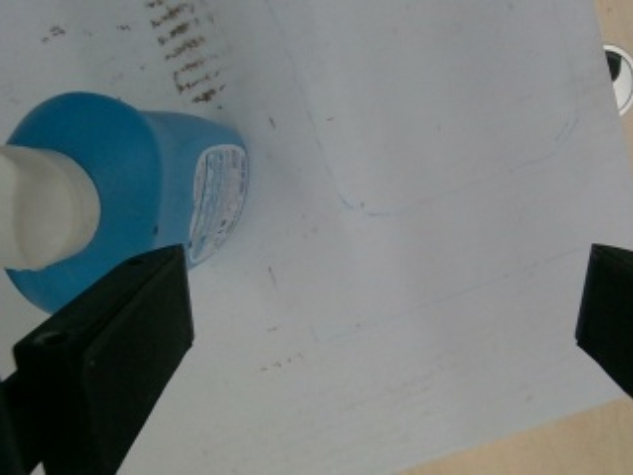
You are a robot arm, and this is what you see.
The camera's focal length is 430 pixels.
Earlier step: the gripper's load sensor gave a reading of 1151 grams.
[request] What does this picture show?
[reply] A blue bottle with a white cap is on a pale, marked surface, with the dark jaws of a gripper in view.
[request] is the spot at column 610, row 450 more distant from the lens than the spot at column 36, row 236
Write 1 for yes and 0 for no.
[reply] 1
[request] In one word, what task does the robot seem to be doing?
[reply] Grasping
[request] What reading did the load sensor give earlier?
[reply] The load sensor gave a reading of 1151 grams.
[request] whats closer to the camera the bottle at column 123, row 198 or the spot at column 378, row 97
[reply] The bottle at column 123, row 198.
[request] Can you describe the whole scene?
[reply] The camera looks down on a white or pale grey surface with faint blue lines and brown marks on it. A blue bottle with a white cap and a label is at the left, and two black gripper jaws come in from the sides. Light brown, wood-like areas show past the edges of the pale surface, with part of a round black-and-white shape at the upper right.
